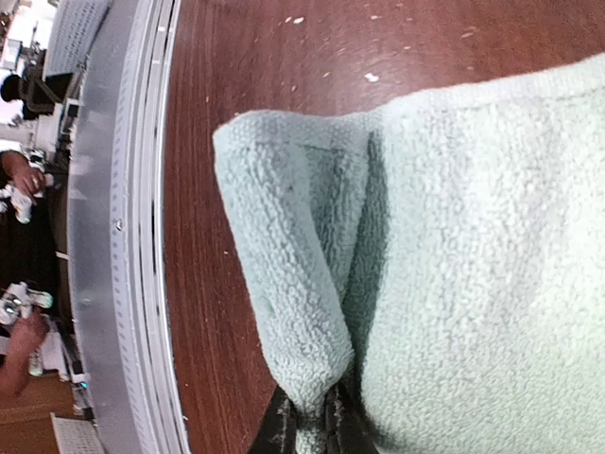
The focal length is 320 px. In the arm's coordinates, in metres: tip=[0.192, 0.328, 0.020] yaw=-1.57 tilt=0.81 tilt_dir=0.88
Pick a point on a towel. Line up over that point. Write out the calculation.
Towel: pixel (419, 235)
Going straight down, the gripper lands at: (328, 387)
Error right in the image ≈ 0.032 m
Error up in the image ≈ 0.050 m
Image right, in the arm's axes = (cos(yaw), sin(yaw)) = (cos(-1.57), sin(-1.57)) = (0.001, -1.000)
Image up, in the arm's axes = (-sin(yaw), cos(yaw)) = (1.000, 0.001)
Move = error right * image right + error up * image up = 0.032 * (0.001, -1.000) + 0.050 * (1.000, 0.001) = (0.050, -0.032) m
New position = tip + move = (0.192, 0.328) + (0.050, -0.032) = (0.242, 0.296) m
Length of the move = sqrt(0.050^2 + (-0.032)^2) = 0.059 m
Already lined up (within 0.02 m)? 0.059 >= 0.02, so no
